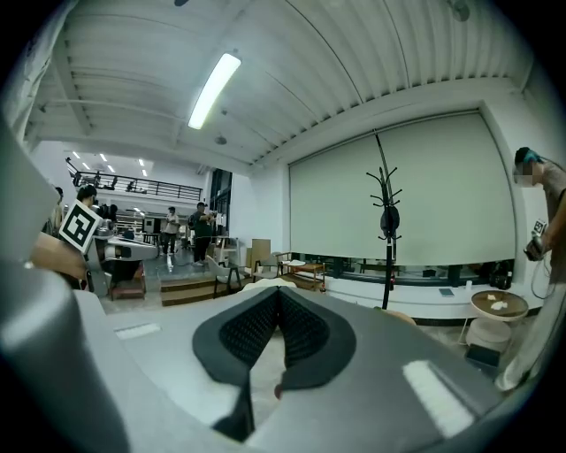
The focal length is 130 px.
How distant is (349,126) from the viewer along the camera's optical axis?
1.58 m

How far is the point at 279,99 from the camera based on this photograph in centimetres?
144.4

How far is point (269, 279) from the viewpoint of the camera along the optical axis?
1916 mm

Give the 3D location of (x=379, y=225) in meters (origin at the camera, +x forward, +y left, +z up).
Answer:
(1.494, -1.265, -0.064)

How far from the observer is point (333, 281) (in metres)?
1.81

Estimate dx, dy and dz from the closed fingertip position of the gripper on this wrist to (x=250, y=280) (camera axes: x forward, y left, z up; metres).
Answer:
(2.488, 0.613, -1.177)

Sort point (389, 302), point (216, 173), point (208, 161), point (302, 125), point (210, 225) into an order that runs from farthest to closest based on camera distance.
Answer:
point (216, 173)
point (210, 225)
point (208, 161)
point (302, 125)
point (389, 302)

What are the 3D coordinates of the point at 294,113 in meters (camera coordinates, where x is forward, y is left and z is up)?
(1.707, -0.211, 1.601)

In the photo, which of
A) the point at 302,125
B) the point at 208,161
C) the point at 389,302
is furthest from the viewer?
the point at 208,161

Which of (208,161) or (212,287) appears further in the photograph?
(208,161)

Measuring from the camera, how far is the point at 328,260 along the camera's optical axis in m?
2.31

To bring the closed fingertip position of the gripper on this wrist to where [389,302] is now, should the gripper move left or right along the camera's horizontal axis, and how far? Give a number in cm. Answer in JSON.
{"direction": "right", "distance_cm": 124.4}

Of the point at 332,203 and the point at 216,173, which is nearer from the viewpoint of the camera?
the point at 332,203

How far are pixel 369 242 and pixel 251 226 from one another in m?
2.45

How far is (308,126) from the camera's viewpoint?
1.99 meters

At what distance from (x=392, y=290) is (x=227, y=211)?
16.925 feet

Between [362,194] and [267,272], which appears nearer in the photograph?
[362,194]

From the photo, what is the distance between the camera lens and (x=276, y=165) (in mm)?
2696

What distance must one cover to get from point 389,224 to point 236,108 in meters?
2.34

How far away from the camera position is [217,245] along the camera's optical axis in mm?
3502

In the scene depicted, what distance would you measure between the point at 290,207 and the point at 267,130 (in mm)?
1465

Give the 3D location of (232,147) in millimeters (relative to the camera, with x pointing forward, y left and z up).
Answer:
(2461, 992, 1486)

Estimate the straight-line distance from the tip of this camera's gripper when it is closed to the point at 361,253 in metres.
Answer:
1.92

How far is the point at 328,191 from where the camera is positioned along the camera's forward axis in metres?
2.05

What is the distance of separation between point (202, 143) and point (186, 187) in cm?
573.2

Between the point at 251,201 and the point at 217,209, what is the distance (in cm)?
340.4

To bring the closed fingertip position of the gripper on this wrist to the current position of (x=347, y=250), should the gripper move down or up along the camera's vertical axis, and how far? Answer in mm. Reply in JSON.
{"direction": "down", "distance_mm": 384}
